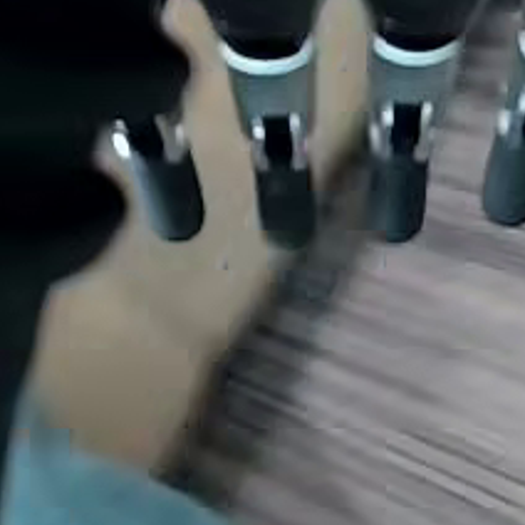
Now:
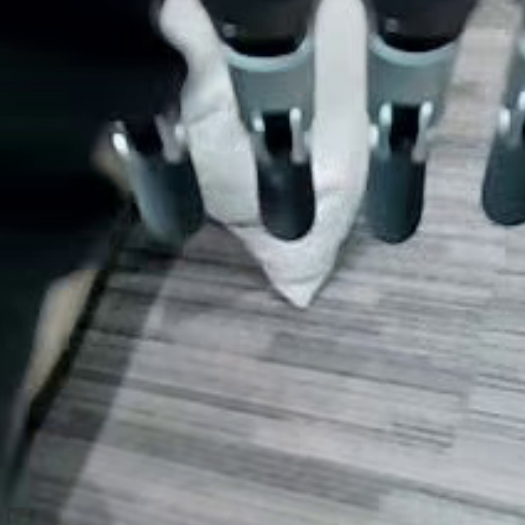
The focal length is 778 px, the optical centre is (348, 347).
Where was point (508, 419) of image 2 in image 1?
out of view
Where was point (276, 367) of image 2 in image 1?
out of view
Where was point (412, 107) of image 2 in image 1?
on the gripper
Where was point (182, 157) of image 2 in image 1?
on the gripper
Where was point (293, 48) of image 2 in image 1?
on the gripper
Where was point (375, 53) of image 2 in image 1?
on the gripper
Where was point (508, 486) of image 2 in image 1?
out of view
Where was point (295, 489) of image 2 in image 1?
out of view
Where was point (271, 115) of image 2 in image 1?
on the gripper
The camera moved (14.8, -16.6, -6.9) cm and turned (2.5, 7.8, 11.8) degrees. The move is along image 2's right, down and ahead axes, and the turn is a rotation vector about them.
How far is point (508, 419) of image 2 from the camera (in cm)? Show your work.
Match in image 1: out of view, so can't triangulate
Estimated depth ≈ 65.7 cm
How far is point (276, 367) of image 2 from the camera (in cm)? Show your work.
Match in image 1: out of view, so can't triangulate
Estimated depth ≈ 73.4 cm
